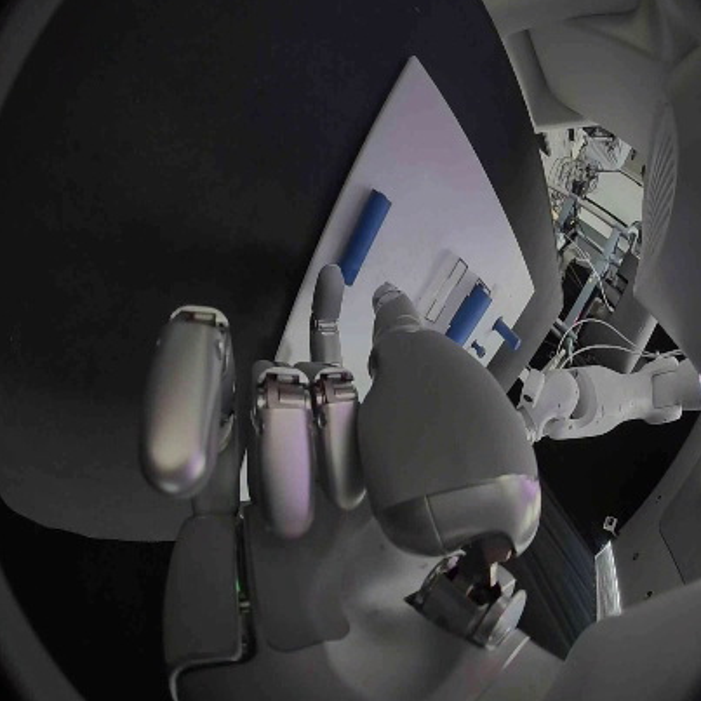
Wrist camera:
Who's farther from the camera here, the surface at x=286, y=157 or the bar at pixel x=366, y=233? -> the bar at pixel x=366, y=233
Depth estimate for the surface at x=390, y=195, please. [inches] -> 5.4 in
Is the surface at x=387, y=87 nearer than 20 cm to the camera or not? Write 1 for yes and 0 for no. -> 1
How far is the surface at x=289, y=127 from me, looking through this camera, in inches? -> 3.8 in
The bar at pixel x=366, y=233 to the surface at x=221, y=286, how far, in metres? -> 0.090 m
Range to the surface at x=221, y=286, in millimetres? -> 127 mm
